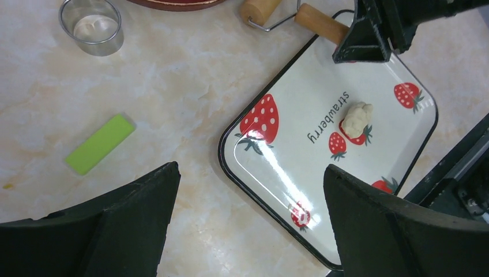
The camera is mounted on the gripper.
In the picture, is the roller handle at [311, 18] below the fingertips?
No.

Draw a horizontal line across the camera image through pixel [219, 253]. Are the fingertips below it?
No.

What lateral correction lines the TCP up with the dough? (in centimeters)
Close to 16.5 cm to the right.

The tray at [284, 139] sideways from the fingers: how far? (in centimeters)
Roughly 5.1 cm to the right.

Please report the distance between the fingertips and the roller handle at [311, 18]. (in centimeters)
Looks like 27.9 cm.

